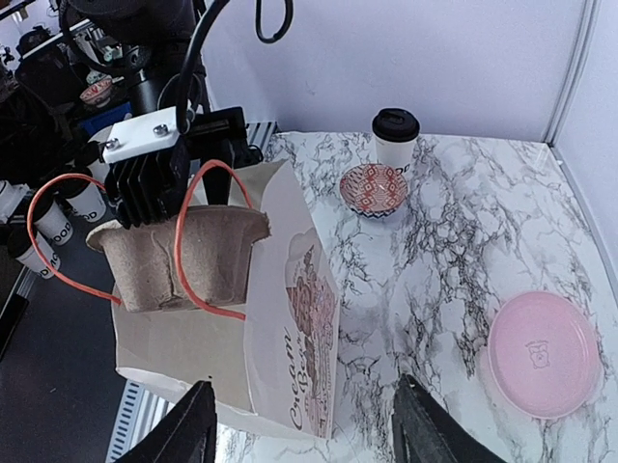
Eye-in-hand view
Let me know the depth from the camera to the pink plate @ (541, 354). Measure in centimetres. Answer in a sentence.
The pink plate @ (541, 354) appears at a camera distance of 37.9 centimetres.
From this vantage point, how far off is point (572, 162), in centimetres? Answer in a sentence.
The camera sees point (572, 162) at a depth of 60.4 centimetres.
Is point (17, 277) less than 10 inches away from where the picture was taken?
No
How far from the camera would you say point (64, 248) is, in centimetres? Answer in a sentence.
From where the picture was taken, point (64, 248) is about 64.3 centimetres away.
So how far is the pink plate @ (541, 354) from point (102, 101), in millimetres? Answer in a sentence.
The distance of the pink plate @ (541, 354) from point (102, 101) is about 1194 millimetres.
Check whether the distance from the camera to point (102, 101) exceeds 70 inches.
No
